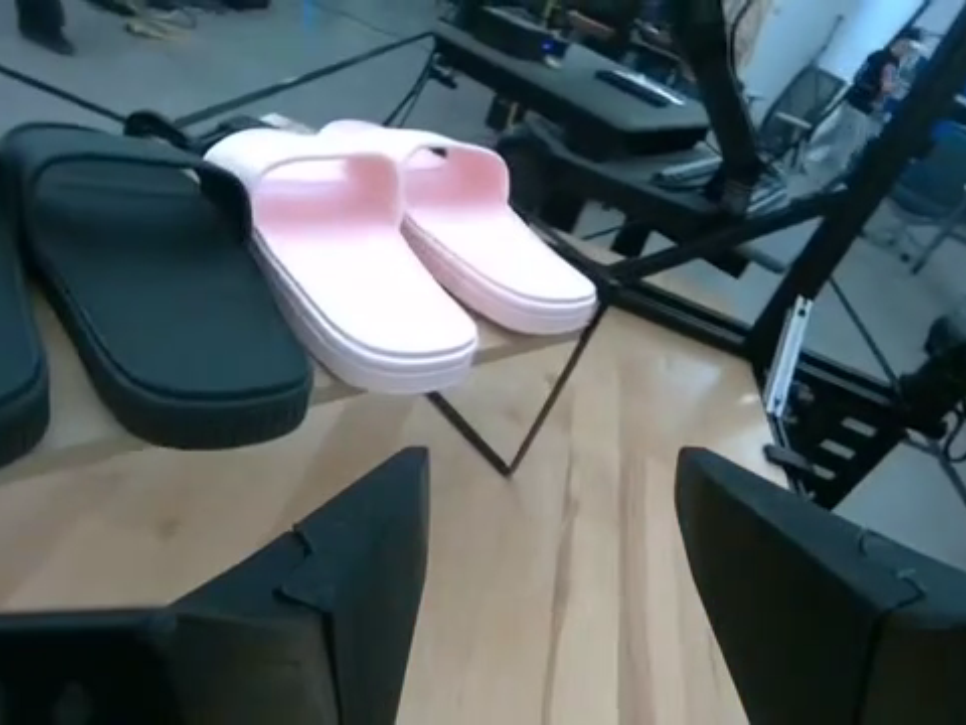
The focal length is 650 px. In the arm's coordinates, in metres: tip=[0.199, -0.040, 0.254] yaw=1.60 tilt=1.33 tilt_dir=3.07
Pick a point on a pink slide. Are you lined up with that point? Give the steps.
Pink slide: at (379, 321)
Going straight down, the gripper lands: below the picture
Gap right in the picture ≈ -0.035 m
Gap up in the picture ≈ 0.185 m
Picture right, in the arm's axes = (cos(yaw), sin(yaw)) = (cos(1.60), sin(1.60)) = (-0.029, 1.000)
Picture up, in the arm's axes = (-sin(yaw), cos(yaw)) = (-1.000, -0.029)
Move = gap right × picture right + gap up × picture up = -0.035 × (-0.029, 1.000) + 0.185 × (-1.000, -0.029) = (-0.184, -0.040) m
New position = tip + move = (0.199, -0.040) + (-0.184, -0.040) = (0.015, -0.080) m
Length of the move = √((-0.184)² + (-0.040)²) = 0.188 m
Lined up (within 0.02 m)? 0.188 ≥ 0.02, so no
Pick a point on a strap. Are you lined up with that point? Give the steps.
Strap: at (43, 148)
Going straight down, the gripper lands: below the picture
Gap right in the picture ≈ -0.197 m
Gap up in the picture ≈ 0.210 m
Picture right, in the arm's axes = (cos(yaw), sin(yaw)) = (cos(1.60), sin(1.60)) = (-0.029, 1.000)
Picture up, in the arm's axes = (-sin(yaw), cos(yaw)) = (-1.000, -0.029)
Move = gap right × picture right + gap up × picture up = -0.197 × (-0.029, 1.000) + 0.210 × (-1.000, -0.029) = (-0.204, -0.203) m
New position = tip + move = (0.199, -0.040) + (-0.204, -0.203) = (-0.005, -0.243) m
Length of the move = √((-0.204)² + (-0.203)²) = 0.288 m
Lined up (within 0.02 m)? 0.288 ≥ 0.02, so no
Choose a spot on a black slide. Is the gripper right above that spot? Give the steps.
Black slide: at (137, 214)
Going straight down, the gripper lands: below the picture
Gap right in the picture ≈ -0.154 m
Gap up in the picture ≈ 0.206 m
Picture right, in the arm's axes = (cos(yaw), sin(yaw)) = (cos(1.60), sin(1.60)) = (-0.029, 1.000)
Picture up, in the arm's axes = (-sin(yaw), cos(yaw)) = (-1.000, -0.029)
Move = gap right × picture right + gap up × picture up = -0.154 × (-0.029, 1.000) + 0.206 × (-1.000, -0.029) = (-0.202, -0.160) m
New position = tip + move = (0.199, -0.040) + (-0.202, -0.160) = (-0.003, -0.200) m
Length of the move = √((-0.202)² + (-0.160)²) = 0.258 m
Lined up (within 0.02 m)? 0.258 ≥ 0.02, so no
